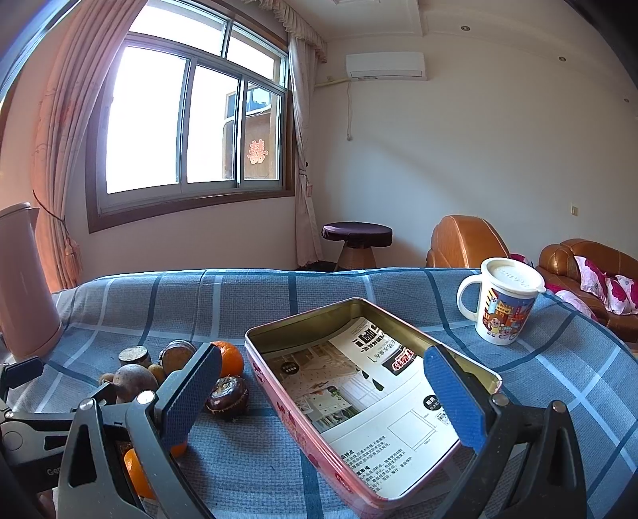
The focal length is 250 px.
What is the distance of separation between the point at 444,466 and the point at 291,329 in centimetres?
20.3

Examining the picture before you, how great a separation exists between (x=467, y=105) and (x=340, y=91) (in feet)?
4.328

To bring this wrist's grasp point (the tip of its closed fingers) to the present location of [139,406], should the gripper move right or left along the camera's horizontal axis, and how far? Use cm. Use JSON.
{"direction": "left", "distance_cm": 6.2}

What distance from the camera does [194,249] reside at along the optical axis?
1.313 metres

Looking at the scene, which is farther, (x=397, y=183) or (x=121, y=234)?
(x=397, y=183)

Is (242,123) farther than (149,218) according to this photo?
Yes

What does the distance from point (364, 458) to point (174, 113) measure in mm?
1661

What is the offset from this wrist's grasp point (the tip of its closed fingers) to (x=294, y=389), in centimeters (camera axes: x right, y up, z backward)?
(-2.6, -7.2, -8.5)

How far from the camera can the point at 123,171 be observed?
845 millimetres

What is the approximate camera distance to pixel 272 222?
204.2 centimetres

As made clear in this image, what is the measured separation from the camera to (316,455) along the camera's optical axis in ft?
0.422

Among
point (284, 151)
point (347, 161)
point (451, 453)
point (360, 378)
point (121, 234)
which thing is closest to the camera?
point (451, 453)

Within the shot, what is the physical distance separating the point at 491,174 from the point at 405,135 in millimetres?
924

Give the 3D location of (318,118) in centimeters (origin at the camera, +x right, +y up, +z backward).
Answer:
(-3.4, 165.7, -221.7)

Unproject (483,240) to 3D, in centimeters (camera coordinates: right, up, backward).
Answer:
(82.5, 17.6, -104.4)

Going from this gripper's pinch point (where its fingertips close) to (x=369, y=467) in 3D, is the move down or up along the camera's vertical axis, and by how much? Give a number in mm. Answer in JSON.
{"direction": "down", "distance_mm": 104}

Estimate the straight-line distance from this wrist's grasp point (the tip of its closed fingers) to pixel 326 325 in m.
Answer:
0.156

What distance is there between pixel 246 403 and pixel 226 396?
0.018 metres

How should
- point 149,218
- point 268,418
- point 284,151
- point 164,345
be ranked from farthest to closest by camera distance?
point 284,151 > point 149,218 > point 164,345 > point 268,418

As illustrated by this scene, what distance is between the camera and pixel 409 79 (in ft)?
5.716

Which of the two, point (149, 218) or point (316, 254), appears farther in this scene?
point (316, 254)

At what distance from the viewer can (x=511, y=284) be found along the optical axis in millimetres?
244

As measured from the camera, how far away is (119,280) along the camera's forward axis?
0.983 feet

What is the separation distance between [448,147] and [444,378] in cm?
247.7

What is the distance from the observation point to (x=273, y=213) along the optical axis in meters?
2.023

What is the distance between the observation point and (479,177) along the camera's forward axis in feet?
6.096

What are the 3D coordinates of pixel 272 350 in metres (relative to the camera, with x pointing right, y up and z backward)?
(-0.054, -0.082, -0.255)
